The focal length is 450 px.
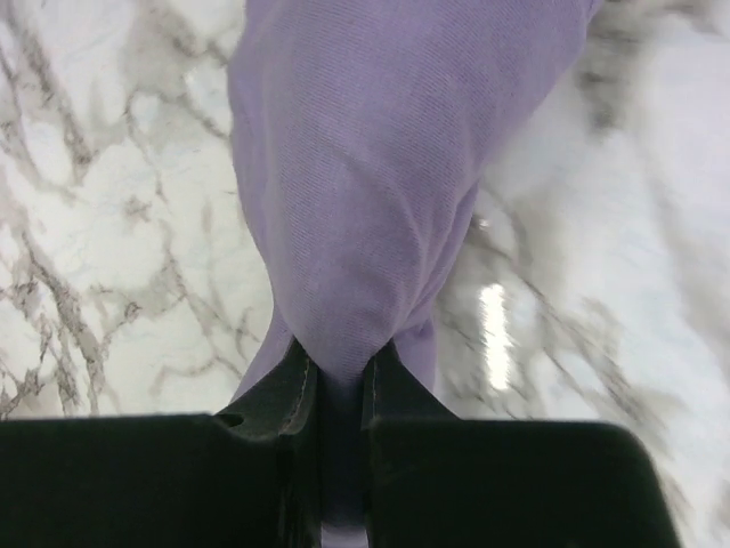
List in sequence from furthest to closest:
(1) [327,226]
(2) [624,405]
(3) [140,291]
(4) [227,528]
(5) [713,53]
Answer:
(3) [140,291] > (2) [624,405] > (5) [713,53] > (1) [327,226] > (4) [227,528]

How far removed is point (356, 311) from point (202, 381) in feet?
0.630

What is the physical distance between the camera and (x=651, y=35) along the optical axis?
0.604 feet

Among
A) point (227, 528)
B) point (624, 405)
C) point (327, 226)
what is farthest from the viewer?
point (624, 405)

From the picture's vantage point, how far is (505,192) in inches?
8.25

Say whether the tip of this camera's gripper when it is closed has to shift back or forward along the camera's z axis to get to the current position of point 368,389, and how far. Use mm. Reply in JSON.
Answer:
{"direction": "back", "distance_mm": 58}

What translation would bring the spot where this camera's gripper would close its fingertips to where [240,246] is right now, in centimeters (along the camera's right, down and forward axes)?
(-6.3, -3.6, 9.2)

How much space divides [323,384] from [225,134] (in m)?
0.170

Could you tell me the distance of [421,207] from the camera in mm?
112

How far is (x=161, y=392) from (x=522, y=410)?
21.3 centimetres

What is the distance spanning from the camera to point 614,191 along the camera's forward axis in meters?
0.201

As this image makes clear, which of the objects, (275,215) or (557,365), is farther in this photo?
(557,365)

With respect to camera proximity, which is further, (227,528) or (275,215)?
(275,215)

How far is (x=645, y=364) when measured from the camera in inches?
8.58

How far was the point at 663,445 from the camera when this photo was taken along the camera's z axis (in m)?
0.226

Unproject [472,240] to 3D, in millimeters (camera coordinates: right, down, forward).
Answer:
(51, -17, 218)

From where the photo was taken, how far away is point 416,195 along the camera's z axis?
11.1cm

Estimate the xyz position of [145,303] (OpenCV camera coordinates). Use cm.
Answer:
(-13.0, 1.6, 26.0)

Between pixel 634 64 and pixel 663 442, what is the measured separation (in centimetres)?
18.2

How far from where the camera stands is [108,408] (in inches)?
11.24

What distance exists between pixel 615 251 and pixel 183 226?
0.220 meters

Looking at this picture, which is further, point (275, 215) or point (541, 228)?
point (541, 228)

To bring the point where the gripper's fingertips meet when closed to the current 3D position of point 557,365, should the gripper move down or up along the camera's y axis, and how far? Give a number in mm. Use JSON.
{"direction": "down", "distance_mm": 26}

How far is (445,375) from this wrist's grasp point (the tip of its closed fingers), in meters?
0.106

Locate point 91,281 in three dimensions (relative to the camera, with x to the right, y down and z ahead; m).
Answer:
(-0.164, 0.003, 0.263)

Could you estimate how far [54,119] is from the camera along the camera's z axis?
0.793 feet

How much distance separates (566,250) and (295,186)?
0.499ft
